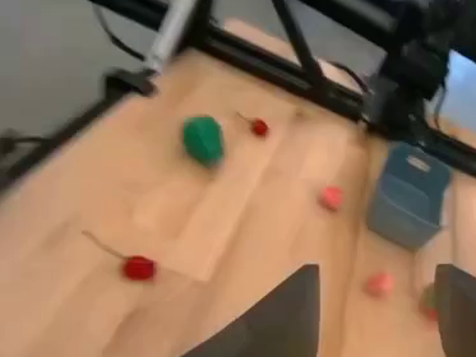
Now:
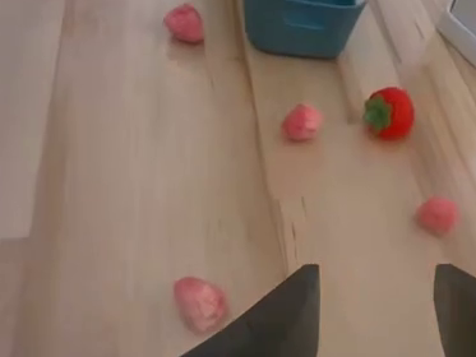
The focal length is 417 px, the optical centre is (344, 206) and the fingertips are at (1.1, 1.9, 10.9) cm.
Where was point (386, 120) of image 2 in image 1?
[433, 304]
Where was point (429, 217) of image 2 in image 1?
out of view
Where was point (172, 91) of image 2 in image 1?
[310, 232]
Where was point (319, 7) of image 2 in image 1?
[415, 218]
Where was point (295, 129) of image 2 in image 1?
[373, 285]
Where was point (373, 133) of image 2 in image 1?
[422, 308]
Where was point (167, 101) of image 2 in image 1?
[305, 237]
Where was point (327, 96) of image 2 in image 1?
[401, 273]
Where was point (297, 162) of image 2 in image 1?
[367, 307]
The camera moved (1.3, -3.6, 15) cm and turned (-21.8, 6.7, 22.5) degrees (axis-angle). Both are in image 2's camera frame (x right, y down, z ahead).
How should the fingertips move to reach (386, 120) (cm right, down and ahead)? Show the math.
In image 1: (433, 304)
Lens distortion: small
Corrected for the turn = (433, 304) rotated by (21.8, -6.7, -22.5) degrees = (383, 115)
Disparity in y = 115 − 120 = -5 px, too small to triangulate
Depth ≈ 31.8 cm
Right of the camera = (x − centre x) × depth ÷ focal length = (386 − 344) × 31.8 ÷ 417 = 3.2 cm
Down from the camera = (y − centre y) × depth ÷ focal length = (120 − 206) × 31.8 ÷ 417 = -6.6 cm
From the fingertips = (right, down, depth) − fingertips = (3.2, -6.6, 31.8) − (1.1, 1.9, 10.9) = (2.1, -8.5, 20.9) cm
Between the fingers? no
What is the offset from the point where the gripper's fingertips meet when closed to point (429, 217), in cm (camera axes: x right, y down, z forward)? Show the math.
In image 1: out of view, so can't triangulate
Depth ≈ 29.1 cm
Right of the camera = (x − centre x) × depth ÷ focal length = (429 − 344) × 29.1 ÷ 417 = 5.9 cm
Down from the camera = (y − centre y) × depth ÷ focal length = (217 − 206) × 29.1 ÷ 417 = 0.8 cm
From the fingertips = (right, down, depth) − fingertips = (5.9, 0.8, 29.1) − (1.1, 1.9, 10.9) = (4.8, -1.1, 18.2) cm
Between the fingers? no
